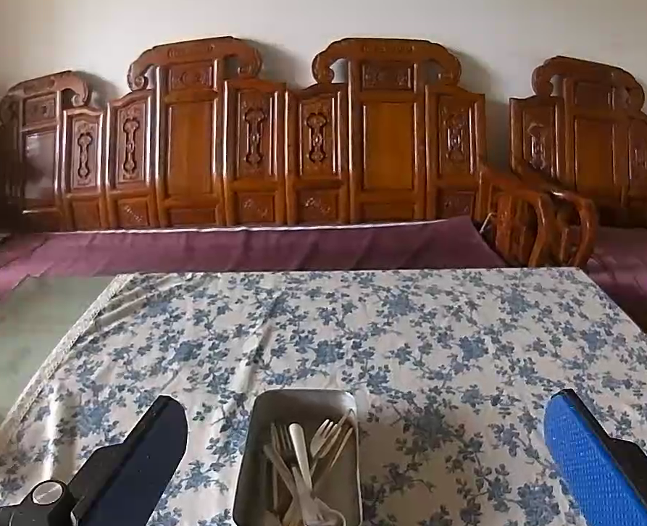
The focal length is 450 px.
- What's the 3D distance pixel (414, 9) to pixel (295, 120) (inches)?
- 23.3 in
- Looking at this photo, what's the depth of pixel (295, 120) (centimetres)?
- 149.8 cm
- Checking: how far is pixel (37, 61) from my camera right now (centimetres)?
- 147.5 cm
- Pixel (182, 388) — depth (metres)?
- 0.609 m
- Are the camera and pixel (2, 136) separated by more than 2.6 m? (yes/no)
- No
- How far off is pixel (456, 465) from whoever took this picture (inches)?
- 18.3 in
